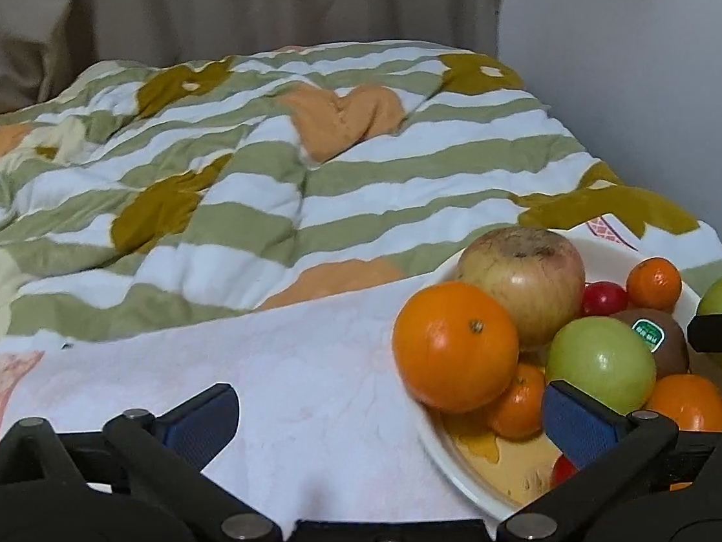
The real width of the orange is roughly 6 centimeters.
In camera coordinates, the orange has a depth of 20 centimeters.
